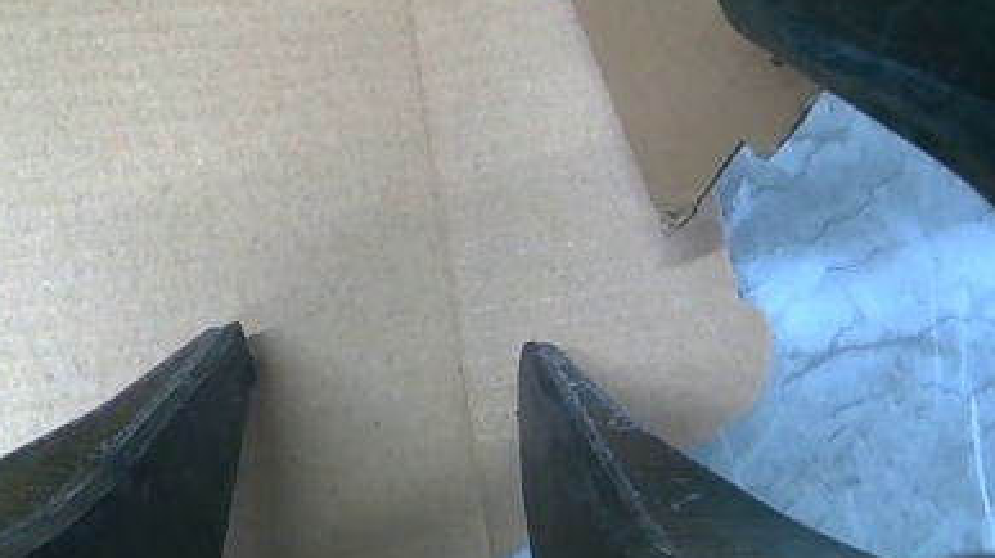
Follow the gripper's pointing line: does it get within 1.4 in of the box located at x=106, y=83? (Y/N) N
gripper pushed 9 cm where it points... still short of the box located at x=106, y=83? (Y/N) N
